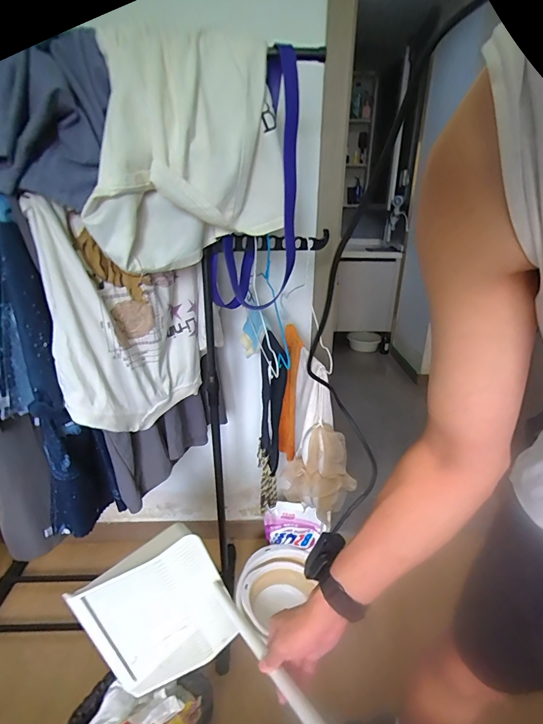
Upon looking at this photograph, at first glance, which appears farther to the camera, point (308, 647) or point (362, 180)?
point (362, 180)

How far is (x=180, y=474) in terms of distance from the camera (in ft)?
4.243

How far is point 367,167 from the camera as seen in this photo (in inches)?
101.25

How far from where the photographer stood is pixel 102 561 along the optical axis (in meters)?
1.317

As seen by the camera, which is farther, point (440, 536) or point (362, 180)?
point (362, 180)

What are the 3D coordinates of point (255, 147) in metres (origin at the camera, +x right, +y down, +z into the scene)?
(-0.028, -0.372, 0.639)

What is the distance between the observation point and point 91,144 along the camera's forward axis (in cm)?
57.8

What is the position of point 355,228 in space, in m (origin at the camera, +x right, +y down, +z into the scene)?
(0.624, -0.993, 2.745)

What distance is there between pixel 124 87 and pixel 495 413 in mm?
661

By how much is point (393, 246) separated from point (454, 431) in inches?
98.32

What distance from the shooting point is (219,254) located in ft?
2.483

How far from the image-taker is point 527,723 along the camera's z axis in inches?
32.33

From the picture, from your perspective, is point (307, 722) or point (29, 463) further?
point (29, 463)

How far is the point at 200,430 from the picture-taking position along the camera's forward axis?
1.008 m

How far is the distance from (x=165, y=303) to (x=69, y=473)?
0.410m

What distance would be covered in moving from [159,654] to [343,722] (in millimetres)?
474

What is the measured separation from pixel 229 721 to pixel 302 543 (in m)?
0.457

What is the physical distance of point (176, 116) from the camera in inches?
22.50

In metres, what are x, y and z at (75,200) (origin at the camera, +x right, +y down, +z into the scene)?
(-0.306, -0.252, 0.576)

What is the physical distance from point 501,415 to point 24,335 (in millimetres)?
682

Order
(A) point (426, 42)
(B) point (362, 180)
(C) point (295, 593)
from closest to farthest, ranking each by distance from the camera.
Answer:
(C) point (295, 593)
(A) point (426, 42)
(B) point (362, 180)

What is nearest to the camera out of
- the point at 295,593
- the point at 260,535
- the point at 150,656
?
the point at 150,656

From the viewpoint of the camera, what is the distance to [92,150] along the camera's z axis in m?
0.578
